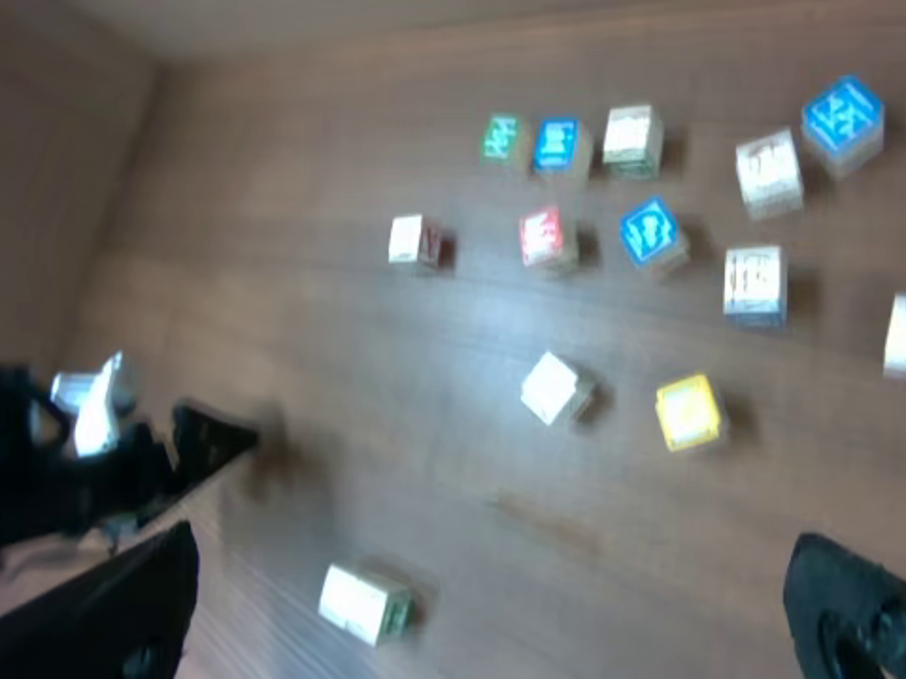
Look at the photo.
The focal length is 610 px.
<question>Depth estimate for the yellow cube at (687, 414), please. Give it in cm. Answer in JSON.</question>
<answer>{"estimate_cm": 34.2}</answer>
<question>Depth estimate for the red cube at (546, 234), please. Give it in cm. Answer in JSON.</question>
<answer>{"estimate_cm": 42.2}</answer>
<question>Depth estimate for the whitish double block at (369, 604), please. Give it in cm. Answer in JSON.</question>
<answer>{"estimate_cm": 42.7}</answer>
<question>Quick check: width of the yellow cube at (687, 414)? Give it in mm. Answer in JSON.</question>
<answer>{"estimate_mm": 33}</answer>
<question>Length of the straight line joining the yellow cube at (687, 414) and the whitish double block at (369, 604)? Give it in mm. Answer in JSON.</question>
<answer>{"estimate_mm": 258}</answer>
